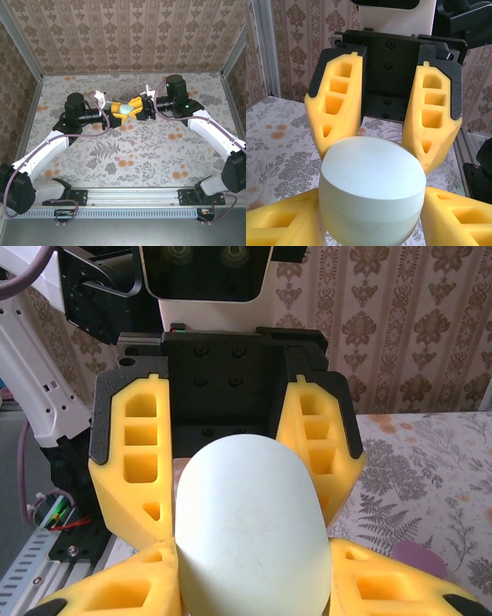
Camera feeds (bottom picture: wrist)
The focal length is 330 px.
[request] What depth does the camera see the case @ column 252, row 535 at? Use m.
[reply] 0.083 metres
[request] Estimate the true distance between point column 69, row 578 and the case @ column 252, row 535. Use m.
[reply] 0.446 metres
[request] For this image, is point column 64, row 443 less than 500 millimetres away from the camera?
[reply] Yes
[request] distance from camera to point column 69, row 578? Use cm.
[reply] 42.8 centimetres
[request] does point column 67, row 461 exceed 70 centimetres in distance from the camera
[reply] No
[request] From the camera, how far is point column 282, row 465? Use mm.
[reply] 96 millimetres
